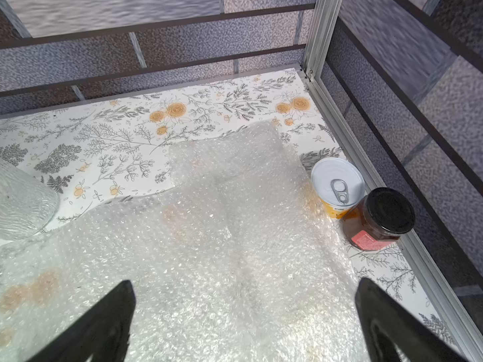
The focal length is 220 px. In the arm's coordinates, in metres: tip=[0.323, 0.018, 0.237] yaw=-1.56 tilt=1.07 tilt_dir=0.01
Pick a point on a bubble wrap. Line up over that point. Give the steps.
Bubble wrap: pixel (225, 249)
Going straight down, the gripper lands at: (242, 315)
Error right in the picture ≈ -0.025 m
Error up in the picture ≈ 0.072 m
Picture right, in the arm's axes = (cos(yaw), sin(yaw)) = (cos(-1.56), sin(-1.56)) = (0.011, -1.000)
Picture up, in the arm's axes = (-sin(yaw), cos(yaw)) = (1.000, 0.011)
Move = error right × picture right + error up × picture up = -0.025 × (0.011, -1.000) + 0.072 × (1.000, 0.011) = (0.072, 0.026) m
New position = tip + move = (0.323, 0.018) + (0.072, 0.026) = (0.395, 0.044) m
Length of the move = √(0.072² + 0.026²) = 0.077 m
Lined up before moving (within 0.02 m)? 0.077 ≥ 0.02, so no
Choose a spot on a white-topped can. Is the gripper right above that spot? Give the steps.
White-topped can: pixel (336, 177)
Going straight down, the gripper lands at: (242, 315)
Error right in the picture ≈ 0.134 m
Error up in the picture ≈ 0.159 m
Picture right, in the arm's axes = (cos(yaw), sin(yaw)) = (cos(-1.56), sin(-1.56)) = (0.011, -1.000)
Picture up, in the arm's axes = (-sin(yaw), cos(yaw)) = (1.000, 0.011)
Move = error right × picture right + error up × picture up = 0.134 × (0.011, -1.000) + 0.159 × (1.000, 0.011) = (0.160, -0.132) m
New position = tip + move = (0.323, 0.018) + (0.160, -0.132) = (0.483, -0.114) m
Length of the move = √(0.160² + (-0.132)²) = 0.207 m
Lined up (within 0.02 m)? 0.207 ≥ 0.02, so no
